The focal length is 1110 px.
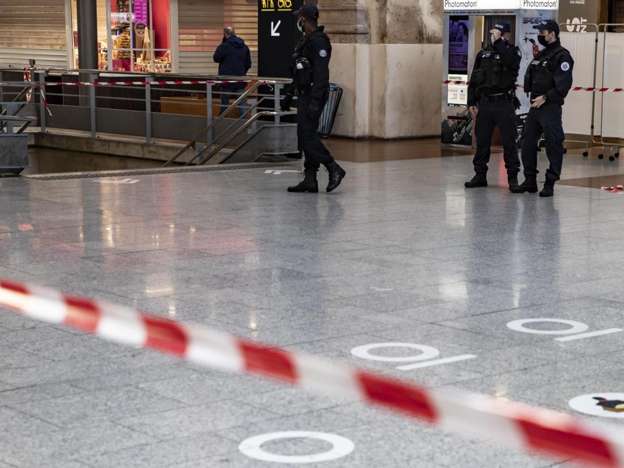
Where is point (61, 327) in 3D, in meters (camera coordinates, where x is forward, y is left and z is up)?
(5.71, 1.29, -0.48)

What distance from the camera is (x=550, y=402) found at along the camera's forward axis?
441cm

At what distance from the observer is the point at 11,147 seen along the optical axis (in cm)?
1249

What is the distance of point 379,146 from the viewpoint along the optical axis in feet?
56.1

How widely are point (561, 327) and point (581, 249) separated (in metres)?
2.47

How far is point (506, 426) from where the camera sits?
13.6 feet

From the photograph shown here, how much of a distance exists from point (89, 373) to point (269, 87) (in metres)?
11.8

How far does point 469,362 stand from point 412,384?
1.41 ft

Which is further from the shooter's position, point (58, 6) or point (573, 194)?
point (58, 6)

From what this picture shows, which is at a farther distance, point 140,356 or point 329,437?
point 140,356

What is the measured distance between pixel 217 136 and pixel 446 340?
429 inches

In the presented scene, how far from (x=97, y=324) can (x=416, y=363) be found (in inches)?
72.4

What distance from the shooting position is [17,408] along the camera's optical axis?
14.2ft

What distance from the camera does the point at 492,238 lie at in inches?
337

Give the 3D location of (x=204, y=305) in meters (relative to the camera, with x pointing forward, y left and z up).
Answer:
(6.21, 0.60, -0.40)

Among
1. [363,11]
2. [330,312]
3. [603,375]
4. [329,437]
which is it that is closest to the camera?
[329,437]

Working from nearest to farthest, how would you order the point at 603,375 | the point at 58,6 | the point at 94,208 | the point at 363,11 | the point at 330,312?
the point at 603,375, the point at 330,312, the point at 94,208, the point at 363,11, the point at 58,6

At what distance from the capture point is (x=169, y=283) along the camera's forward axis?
22.4 ft

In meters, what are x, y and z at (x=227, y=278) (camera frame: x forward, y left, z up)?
(6.97, 0.53, -0.28)

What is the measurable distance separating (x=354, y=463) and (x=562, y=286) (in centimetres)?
338

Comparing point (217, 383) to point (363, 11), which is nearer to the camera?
point (217, 383)

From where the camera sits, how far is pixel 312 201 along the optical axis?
1063 centimetres

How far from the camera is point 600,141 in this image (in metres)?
16.3
